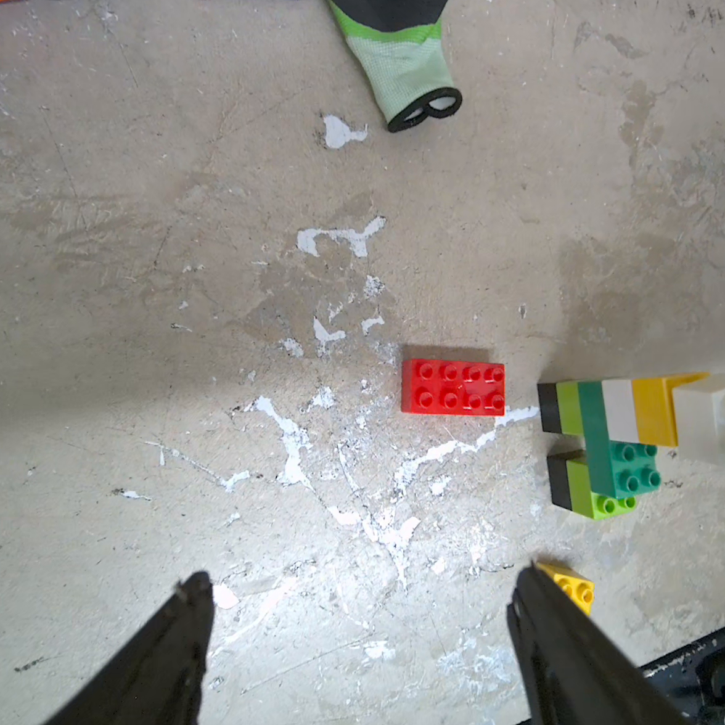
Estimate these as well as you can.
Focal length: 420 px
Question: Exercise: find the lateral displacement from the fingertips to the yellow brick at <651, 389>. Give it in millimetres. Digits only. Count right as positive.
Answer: 141

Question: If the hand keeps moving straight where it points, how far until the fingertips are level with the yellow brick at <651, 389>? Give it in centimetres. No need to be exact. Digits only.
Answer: 12

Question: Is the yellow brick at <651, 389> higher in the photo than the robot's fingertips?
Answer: yes

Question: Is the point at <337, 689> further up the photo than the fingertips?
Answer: no

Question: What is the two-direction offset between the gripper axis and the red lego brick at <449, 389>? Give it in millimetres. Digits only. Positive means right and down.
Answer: (48, 43)

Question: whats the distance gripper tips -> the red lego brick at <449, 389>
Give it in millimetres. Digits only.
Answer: 171

